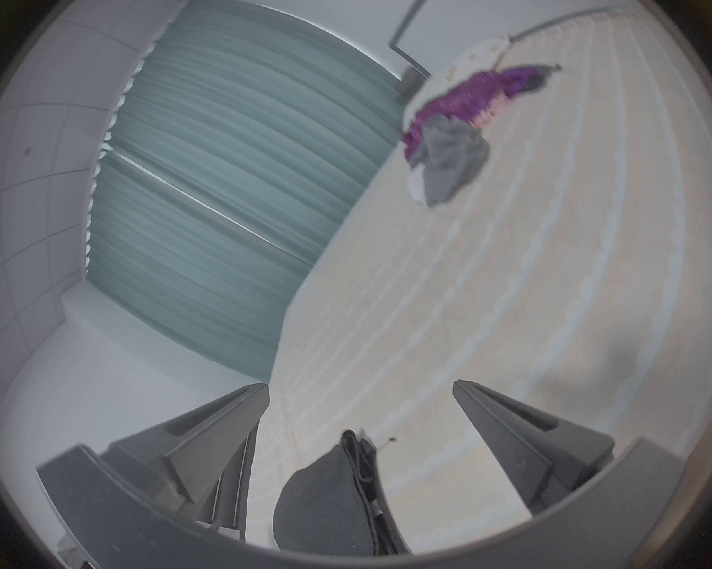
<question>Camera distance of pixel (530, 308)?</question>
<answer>approx. 16.2 centimetres</answer>
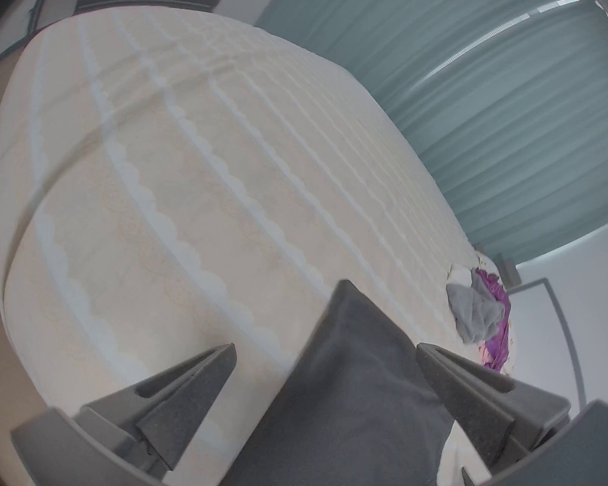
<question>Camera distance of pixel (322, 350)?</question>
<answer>approx. 14.8 centimetres</answer>
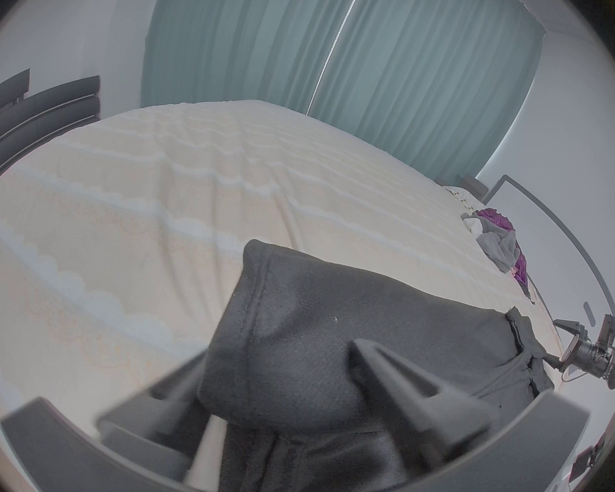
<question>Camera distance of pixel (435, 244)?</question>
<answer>approx. 27.4 centimetres</answer>
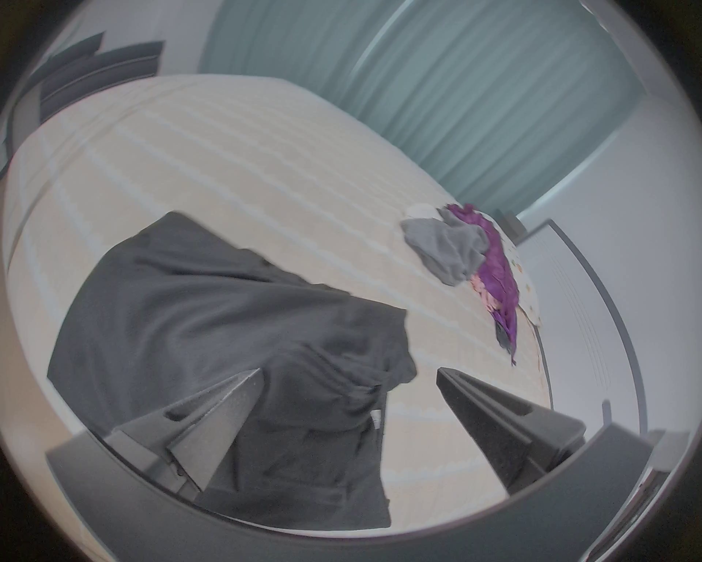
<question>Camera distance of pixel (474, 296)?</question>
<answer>approx. 45.0 centimetres</answer>
